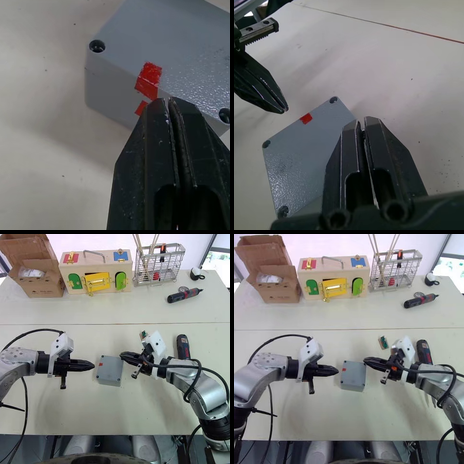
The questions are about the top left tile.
* **distance from camera to the red tape located at [147, 77] (m):** 0.113
* **true length of the red tape located at [147, 77] (m):** 0.015
